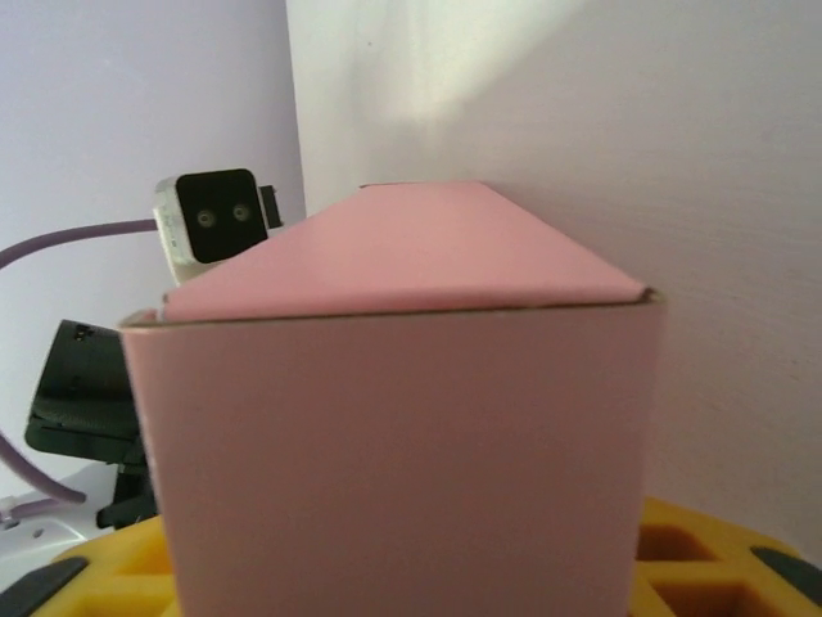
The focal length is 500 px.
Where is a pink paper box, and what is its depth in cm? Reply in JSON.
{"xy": [394, 404], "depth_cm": 4.7}
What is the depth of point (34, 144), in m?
0.51
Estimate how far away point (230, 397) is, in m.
0.05
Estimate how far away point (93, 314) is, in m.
0.55
